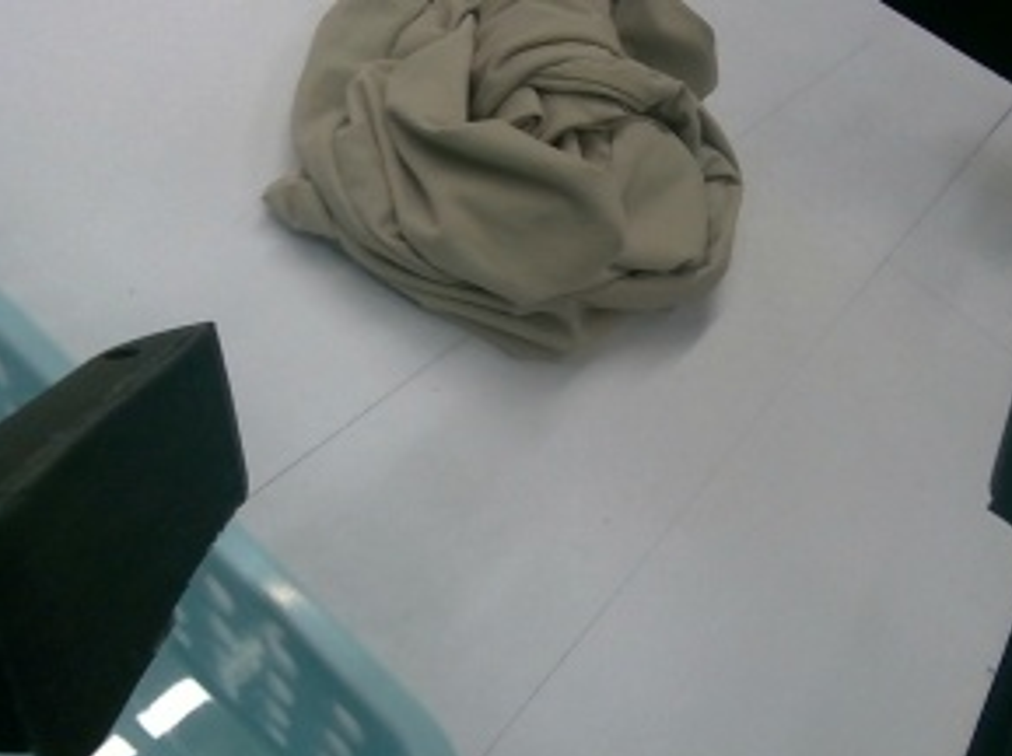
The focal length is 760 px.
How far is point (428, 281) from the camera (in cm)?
24.4
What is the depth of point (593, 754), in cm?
19.4
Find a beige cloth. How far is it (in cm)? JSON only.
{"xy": [516, 180], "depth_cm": 22.7}
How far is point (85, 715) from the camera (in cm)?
6.3
